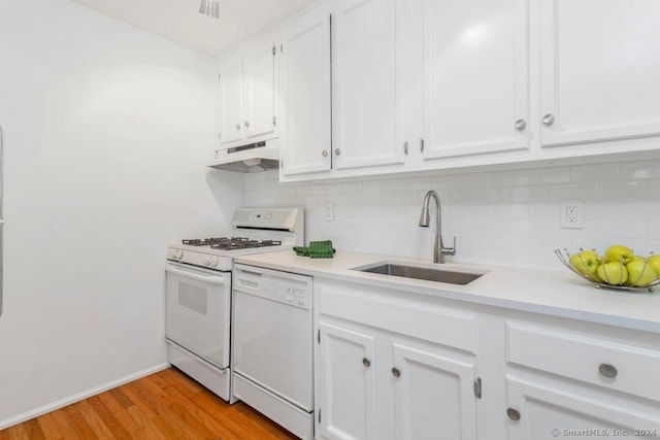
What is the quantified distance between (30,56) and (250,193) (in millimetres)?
1575

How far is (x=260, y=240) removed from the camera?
2.53 metres

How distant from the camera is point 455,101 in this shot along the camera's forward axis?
1387 millimetres

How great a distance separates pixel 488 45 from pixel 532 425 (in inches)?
54.0

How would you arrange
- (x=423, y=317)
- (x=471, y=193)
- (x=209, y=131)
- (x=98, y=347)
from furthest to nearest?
(x=209, y=131) → (x=98, y=347) → (x=471, y=193) → (x=423, y=317)

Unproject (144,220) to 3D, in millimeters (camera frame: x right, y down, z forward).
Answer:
(-1303, 0, 2250)

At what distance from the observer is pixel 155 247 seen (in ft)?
7.55

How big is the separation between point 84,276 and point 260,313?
119 cm

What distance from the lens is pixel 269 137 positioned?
7.13 feet

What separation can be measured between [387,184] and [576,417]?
1369 mm

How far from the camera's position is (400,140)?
1.55 m

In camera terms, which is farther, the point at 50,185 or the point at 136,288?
the point at 136,288

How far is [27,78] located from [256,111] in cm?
125

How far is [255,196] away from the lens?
9.12 feet

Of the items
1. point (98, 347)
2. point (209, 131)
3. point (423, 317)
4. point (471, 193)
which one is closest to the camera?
point (423, 317)

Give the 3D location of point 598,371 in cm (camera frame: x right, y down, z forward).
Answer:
(73, 41, 87)

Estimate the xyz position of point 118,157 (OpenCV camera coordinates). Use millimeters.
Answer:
(-1409, -418, 2125)

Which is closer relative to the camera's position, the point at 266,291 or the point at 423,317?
the point at 423,317

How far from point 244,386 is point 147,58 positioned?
228cm

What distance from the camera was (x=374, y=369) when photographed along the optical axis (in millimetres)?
1316

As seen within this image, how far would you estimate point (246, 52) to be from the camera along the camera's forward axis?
2316 mm

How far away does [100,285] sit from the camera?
2.05 meters

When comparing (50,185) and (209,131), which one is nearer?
(50,185)
